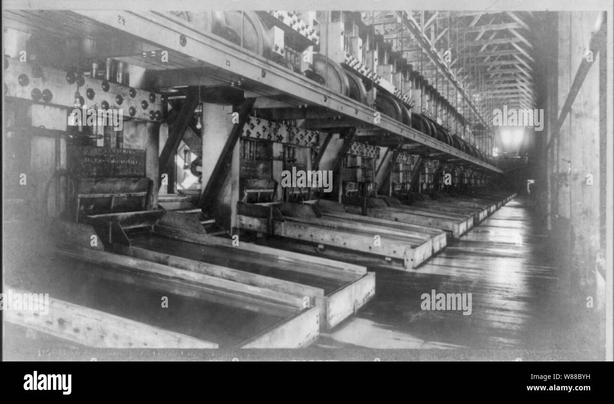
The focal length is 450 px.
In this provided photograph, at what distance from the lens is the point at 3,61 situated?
2398 mm

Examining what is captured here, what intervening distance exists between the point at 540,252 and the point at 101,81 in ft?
17.8

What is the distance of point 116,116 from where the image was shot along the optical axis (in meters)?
3.63

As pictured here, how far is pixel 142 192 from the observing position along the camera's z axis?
392cm

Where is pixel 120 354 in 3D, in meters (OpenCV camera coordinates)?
(-0.82, 0.67, 1.97)

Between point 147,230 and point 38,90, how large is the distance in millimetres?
1440

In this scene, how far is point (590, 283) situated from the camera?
3.61 metres

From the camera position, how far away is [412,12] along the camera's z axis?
9508 millimetres

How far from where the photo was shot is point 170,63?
3.26 m

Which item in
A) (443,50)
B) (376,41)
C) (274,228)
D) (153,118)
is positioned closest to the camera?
(153,118)

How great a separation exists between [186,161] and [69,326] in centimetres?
550

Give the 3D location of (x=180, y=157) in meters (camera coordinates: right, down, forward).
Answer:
(-2.19, -0.78, 7.74)

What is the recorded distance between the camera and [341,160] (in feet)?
22.3

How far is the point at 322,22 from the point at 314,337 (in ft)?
20.9

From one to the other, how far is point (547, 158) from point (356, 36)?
180 inches

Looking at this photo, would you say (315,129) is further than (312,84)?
Yes

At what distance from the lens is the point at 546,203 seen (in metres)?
9.72

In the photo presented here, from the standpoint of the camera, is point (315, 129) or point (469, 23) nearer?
point (315, 129)

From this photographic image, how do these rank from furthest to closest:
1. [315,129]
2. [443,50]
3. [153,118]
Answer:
[443,50] → [315,129] → [153,118]

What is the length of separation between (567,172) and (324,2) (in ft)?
11.7

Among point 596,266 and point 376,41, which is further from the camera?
point 376,41

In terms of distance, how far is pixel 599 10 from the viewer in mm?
2596
